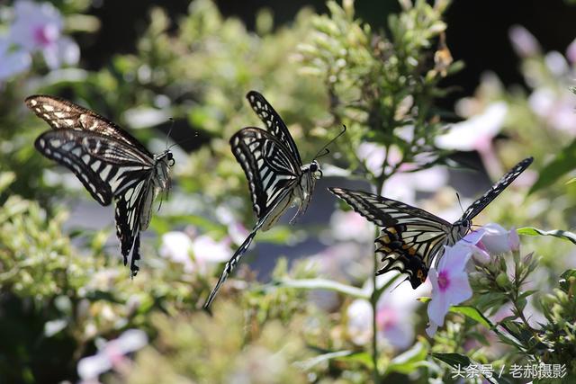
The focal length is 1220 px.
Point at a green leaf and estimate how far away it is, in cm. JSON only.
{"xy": [323, 286], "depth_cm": 46.1}
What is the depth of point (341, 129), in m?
0.47
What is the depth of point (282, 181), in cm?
47.5
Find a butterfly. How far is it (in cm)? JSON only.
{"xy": [269, 175], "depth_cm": 47.5}
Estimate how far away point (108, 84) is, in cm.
60.1
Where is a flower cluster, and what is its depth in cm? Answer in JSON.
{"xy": [457, 268], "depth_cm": 38.4}
